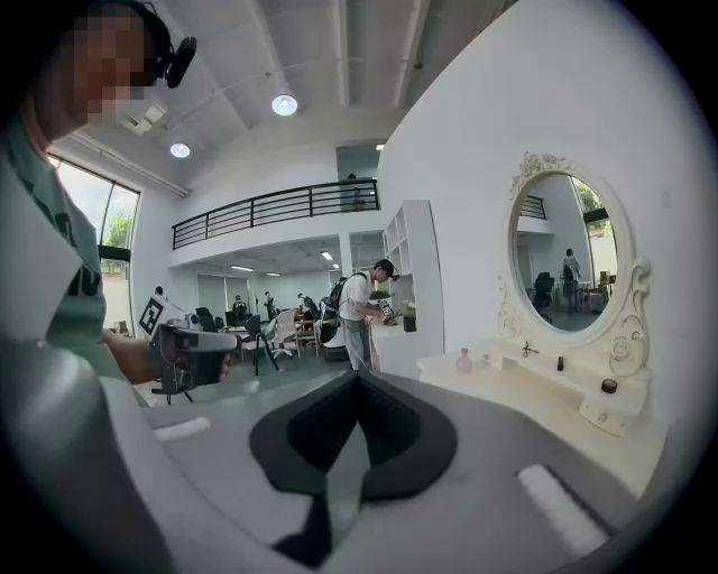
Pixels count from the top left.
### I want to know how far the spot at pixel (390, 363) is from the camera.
approx. 1.39 meters

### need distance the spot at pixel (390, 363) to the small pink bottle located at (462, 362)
approx. 0.82 meters

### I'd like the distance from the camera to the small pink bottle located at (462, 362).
approx. 0.65 meters

